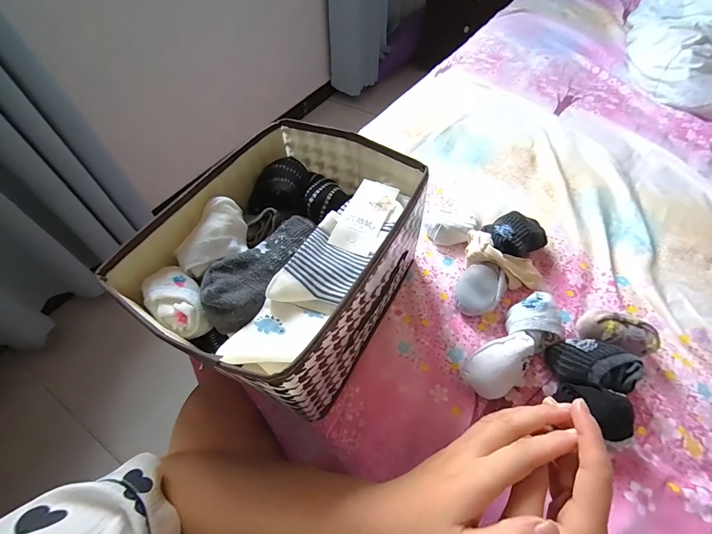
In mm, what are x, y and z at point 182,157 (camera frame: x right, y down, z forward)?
(-586, -369, 1129)

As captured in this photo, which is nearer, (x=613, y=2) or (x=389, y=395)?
(x=389, y=395)

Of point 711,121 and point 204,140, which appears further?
point 204,140

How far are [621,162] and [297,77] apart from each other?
1.427 meters

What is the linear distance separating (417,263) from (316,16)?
160.3 cm

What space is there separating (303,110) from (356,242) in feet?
5.345

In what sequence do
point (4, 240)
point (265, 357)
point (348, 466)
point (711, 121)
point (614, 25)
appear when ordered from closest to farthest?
point (265, 357) → point (348, 466) → point (711, 121) → point (4, 240) → point (614, 25)

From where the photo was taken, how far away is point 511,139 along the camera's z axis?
25.38 inches

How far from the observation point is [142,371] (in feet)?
3.611

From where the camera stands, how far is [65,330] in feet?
3.145

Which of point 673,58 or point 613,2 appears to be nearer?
point 673,58

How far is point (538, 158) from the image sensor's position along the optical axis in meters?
0.617

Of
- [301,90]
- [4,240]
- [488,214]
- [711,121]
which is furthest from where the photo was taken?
[301,90]

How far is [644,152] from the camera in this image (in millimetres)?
620

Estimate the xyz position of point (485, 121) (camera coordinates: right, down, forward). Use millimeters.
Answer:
(264, -295, 677)

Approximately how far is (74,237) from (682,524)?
155.1 centimetres

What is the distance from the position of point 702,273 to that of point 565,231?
0.588 feet

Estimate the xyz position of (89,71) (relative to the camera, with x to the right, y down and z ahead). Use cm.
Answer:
(-66.9, -49.0, 83.7)

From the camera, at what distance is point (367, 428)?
35.3 centimetres

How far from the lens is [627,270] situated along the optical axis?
459 mm

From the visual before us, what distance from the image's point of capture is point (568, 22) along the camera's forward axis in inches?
39.39

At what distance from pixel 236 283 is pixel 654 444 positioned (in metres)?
0.448

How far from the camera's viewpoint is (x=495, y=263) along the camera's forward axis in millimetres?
416
